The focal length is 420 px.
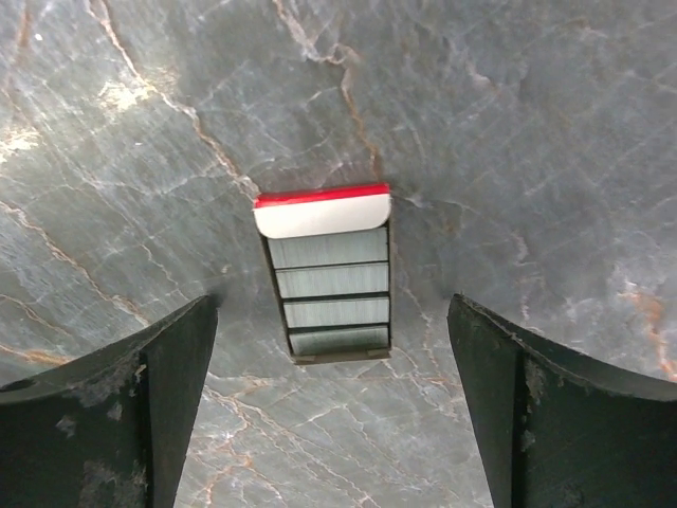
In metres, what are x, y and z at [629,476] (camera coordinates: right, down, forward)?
(0.045, 0.034, 0.063)

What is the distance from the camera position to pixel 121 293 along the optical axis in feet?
0.489

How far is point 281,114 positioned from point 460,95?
0.048 metres

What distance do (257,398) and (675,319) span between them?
0.588 ft

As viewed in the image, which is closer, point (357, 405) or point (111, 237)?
point (111, 237)

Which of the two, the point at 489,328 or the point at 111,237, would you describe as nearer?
the point at 489,328

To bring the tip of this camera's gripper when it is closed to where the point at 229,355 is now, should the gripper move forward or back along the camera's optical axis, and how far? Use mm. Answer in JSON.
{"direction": "forward", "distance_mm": 22}

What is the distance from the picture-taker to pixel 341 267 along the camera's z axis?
0.437ft

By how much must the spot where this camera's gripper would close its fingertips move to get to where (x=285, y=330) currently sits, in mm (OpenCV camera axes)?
(-17, 9, 2)

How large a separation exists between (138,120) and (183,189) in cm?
2.3

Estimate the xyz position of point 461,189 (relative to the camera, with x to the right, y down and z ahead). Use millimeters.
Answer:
(38, -20, 126)

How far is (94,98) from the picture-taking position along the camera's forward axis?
107 mm

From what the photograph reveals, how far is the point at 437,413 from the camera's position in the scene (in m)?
0.202

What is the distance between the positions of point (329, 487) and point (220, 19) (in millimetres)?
251

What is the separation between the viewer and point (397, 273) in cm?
14.6

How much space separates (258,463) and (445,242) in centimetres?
17.1

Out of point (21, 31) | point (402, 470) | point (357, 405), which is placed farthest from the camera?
point (402, 470)

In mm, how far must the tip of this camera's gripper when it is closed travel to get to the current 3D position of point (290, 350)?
25

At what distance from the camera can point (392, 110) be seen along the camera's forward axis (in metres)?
0.111

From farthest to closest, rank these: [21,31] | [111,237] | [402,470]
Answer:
[402,470], [111,237], [21,31]

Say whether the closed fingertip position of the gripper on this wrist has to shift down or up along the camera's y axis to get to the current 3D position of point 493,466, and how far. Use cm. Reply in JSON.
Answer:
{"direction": "down", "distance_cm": 3.9}

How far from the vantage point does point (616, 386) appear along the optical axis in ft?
0.230

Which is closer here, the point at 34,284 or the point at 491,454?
the point at 491,454

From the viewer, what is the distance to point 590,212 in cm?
13.2

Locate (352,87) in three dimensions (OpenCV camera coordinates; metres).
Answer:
(0.004, -0.043, 0.107)

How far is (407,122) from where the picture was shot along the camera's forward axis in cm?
11.3

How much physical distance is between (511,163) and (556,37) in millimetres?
34
